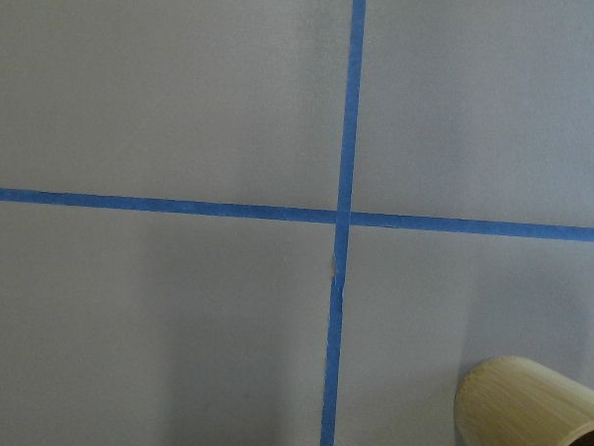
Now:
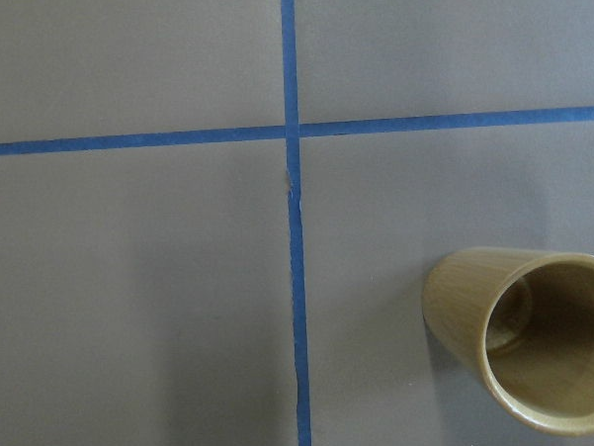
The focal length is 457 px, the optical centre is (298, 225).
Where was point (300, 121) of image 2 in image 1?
[352, 209]
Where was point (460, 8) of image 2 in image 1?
[521, 119]
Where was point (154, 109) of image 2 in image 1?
[208, 178]
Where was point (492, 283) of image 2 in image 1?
[551, 432]
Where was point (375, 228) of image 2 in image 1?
[415, 325]
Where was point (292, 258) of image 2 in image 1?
[328, 345]
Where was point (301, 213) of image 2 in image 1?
[343, 300]
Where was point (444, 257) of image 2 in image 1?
[481, 363]
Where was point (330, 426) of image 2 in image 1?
out of view
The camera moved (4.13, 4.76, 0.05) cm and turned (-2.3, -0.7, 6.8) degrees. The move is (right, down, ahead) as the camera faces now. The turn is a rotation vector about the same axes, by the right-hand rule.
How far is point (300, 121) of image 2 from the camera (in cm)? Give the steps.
In image 1: (352, 209)
Lens distortion: small
Corrected for the turn = (352, 209) rotated by (2.3, 0.7, -6.8) degrees = (354, 184)
Parallax in y = 184 − 121 = 63 px
Pixels from centre = 184 − 225 = -41 px
Depth = (focal length × move down − pixels from centre × move ahead) / parallax = (457 × 4.76 − (-41) × 0.05) / 63 = (2175.32 − (-2.05)) / 63 = 2177.37 / 63 = 34.6 cm
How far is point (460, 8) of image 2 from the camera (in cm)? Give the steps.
In image 1: (521, 119)
Lens distortion: small
Corrected for the turn = (521, 119) rotated by (2.3, 0.7, -6.8) degrees = (515, 72)
Parallax in y = 72 − 8 = 64 px
Pixels from centre = 72 − 225 = -153 px
Depth = (focal length × move down − pixels from centre × move ahead) / parallax = (457 × 4.76 − (-153) × 0.05) / 64 = (2175.32 − (-7.65)) / 64 = 2182.97 / 64 = 34.1 cm
